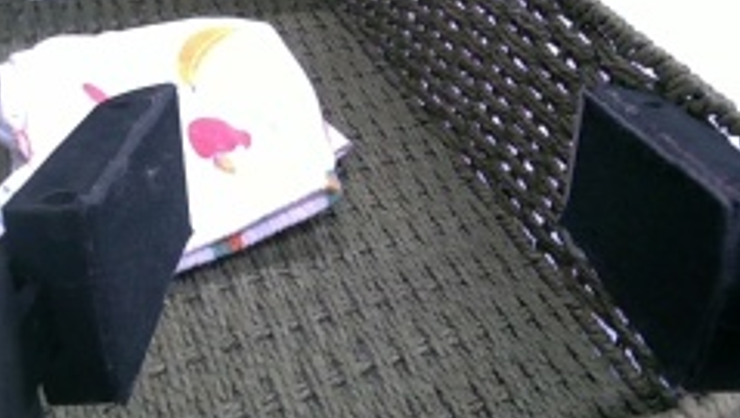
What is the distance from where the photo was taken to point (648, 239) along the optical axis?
0.305ft

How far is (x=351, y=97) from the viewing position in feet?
1.208

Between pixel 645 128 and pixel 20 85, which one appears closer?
pixel 645 128

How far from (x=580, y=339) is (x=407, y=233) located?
0.085 meters

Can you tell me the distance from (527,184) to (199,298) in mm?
149

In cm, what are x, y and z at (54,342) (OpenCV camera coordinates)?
(-3.7, 1.5, 7.7)

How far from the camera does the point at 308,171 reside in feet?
0.925

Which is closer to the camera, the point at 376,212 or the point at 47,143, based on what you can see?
the point at 47,143

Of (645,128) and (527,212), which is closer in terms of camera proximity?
(645,128)

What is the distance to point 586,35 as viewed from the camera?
0.814 ft

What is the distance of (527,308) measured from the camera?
0.285 metres

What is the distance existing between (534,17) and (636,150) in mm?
190

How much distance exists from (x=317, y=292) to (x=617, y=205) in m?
0.188

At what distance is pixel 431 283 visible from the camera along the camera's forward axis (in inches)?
11.37

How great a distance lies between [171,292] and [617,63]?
18.7cm

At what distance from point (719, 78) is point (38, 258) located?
0.480m

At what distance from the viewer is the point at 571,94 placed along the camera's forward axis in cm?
26.0

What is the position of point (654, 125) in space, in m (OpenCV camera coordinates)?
(0.040, -0.012, 0.096)

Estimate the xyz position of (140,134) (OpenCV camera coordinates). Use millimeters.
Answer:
(-32, -10, 91)

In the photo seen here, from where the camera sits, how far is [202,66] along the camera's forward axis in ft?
1.094

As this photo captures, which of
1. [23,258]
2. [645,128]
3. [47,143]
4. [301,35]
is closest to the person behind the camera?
[23,258]

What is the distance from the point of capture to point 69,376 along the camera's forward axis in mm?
79

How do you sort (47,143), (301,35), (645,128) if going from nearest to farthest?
(645,128), (47,143), (301,35)
